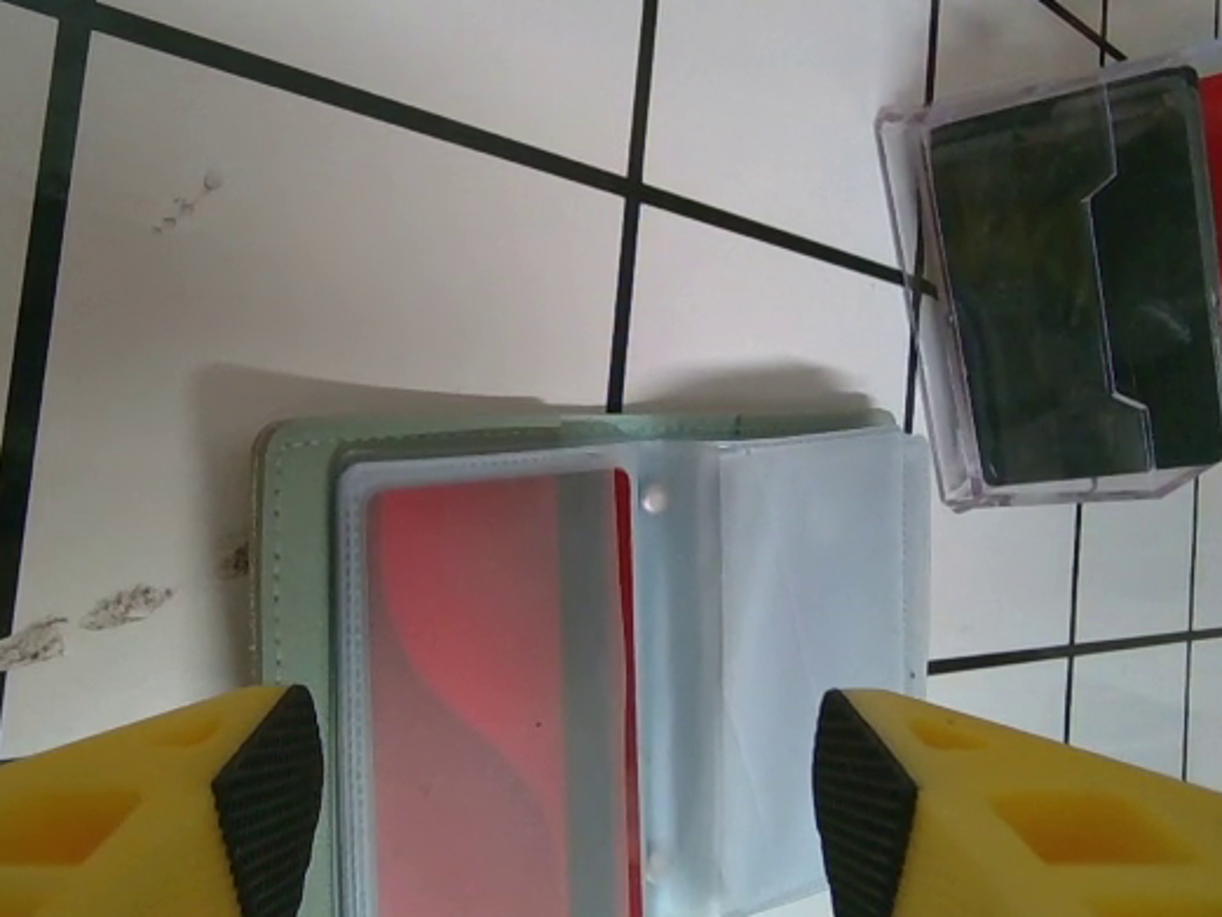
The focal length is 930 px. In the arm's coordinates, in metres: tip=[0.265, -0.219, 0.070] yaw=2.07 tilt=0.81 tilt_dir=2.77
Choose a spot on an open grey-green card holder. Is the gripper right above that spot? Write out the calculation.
Open grey-green card holder: at (296, 531)
Where the gripper would land: (316, 623)
Offset right in the image: about -0.003 m
Offset up in the image: about 0.014 m
Image right, in the arm's axes = (cos(yaw), sin(yaw)) = (cos(2.07), sin(2.07)) = (-0.479, 0.878)
Image up, in the arm's axes = (-sin(yaw), cos(yaw)) = (-0.878, -0.479)
Move = offset right * image right + offset up * image up = -0.003 * (-0.479, 0.878) + 0.014 * (-0.878, -0.479) = (-0.011, -0.009) m
New position = tip + move = (0.265, -0.219) + (-0.011, -0.009) = (0.254, -0.228) m
Distance to move = sqrt((-0.011)^2 + (-0.009)^2) = 0.014 m
Lined up (within 0.02 m)? 0.014 < 0.02, so yes
